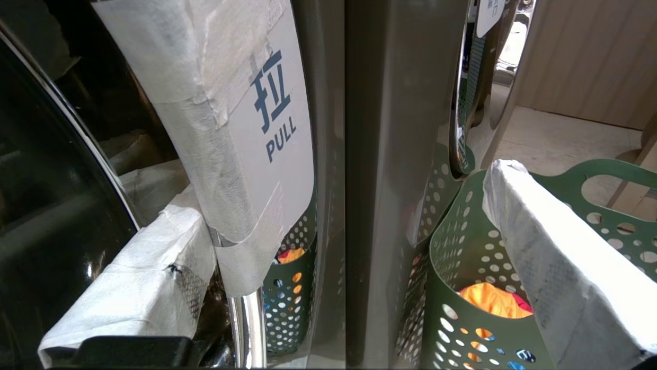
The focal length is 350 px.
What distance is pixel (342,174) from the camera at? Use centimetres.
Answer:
~25.3 centimetres
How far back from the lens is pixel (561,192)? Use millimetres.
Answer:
~471 millimetres
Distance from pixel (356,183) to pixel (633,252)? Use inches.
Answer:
~17.6 inches
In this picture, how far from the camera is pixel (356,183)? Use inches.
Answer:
~10.0 inches
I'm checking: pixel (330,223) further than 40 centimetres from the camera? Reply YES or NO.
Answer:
NO
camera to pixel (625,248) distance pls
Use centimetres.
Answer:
~45.8 centimetres
